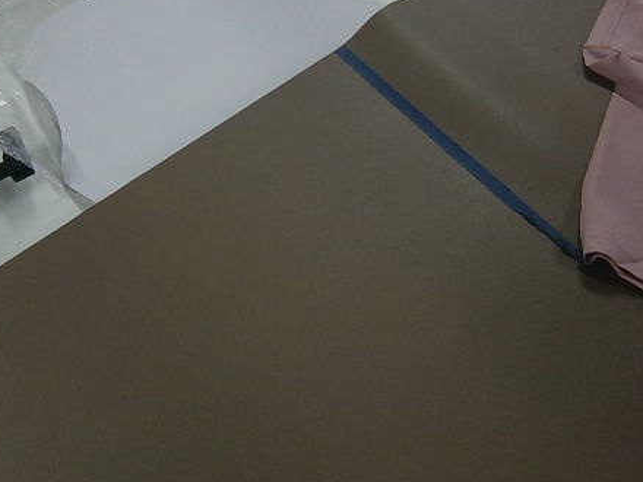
Quick one: depth of the paper sheet at (190, 46)?
a) 68.8 centimetres b) 148.1 centimetres
a)
Can you tell how far the spot at (92, 430) is from the camera?
a) 41.6 centimetres b) 20.8 centimetres
a)
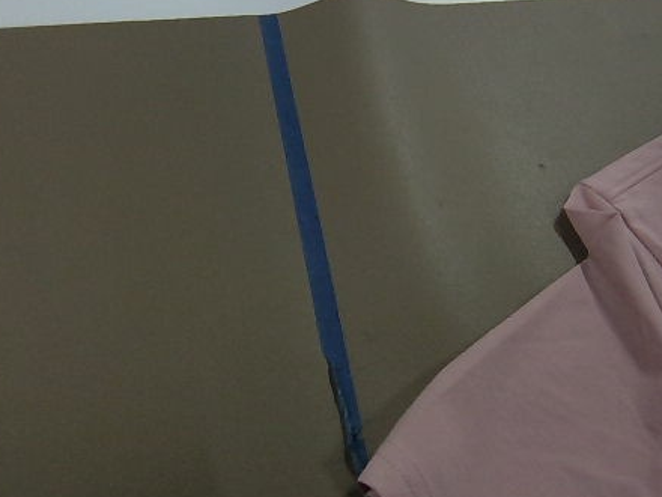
Quick one: depth of the spot at (161, 238)?
a) 50.8 centimetres b) 30.7 centimetres
b)
Can you tell how far the spot at (130, 312) is from the camera?
a) 60.4 centimetres b) 126.7 centimetres c) 13.8 centimetres d) 28.9 centimetres
d)
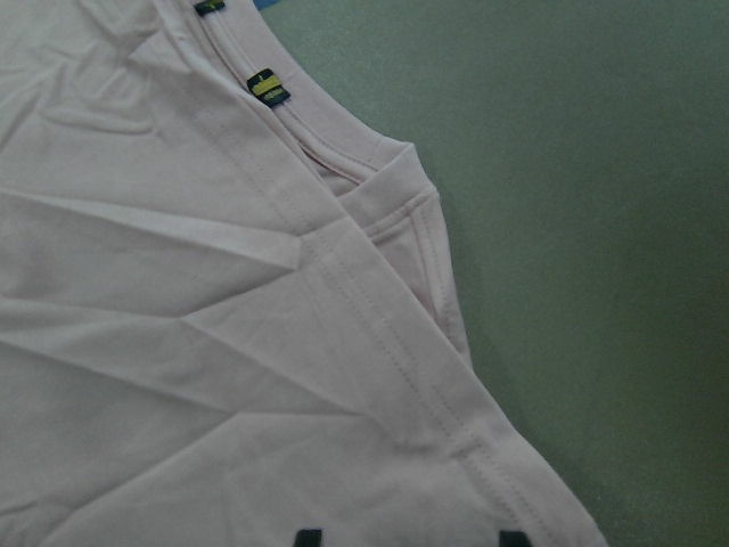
Quick one: depth of the small dark sleeve tag at (268, 90)?
a) 43.0 centimetres b) 85.3 centimetres c) 21.7 centimetres
c)
Can you tell how far the hem at (433, 367) is from the camera?
a) 42.5 centimetres b) 18.2 centimetres c) 27.8 centimetres
b)
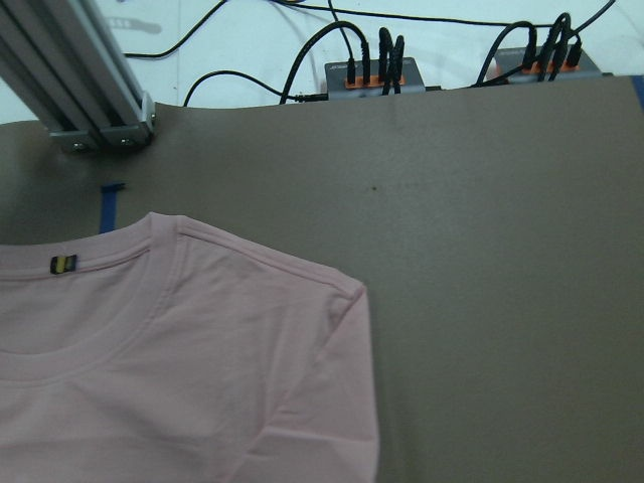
Quick one: depth of the spot at (85, 144)?
a) 32.9 centimetres b) 22.1 centimetres c) 48.9 centimetres d) 72.7 centimetres
a)
Can you tell how far the spot at (221, 70) is from the camera?
a) 188.5 centimetres b) 25.4 centimetres c) 96.7 centimetres d) 49.6 centimetres
d)
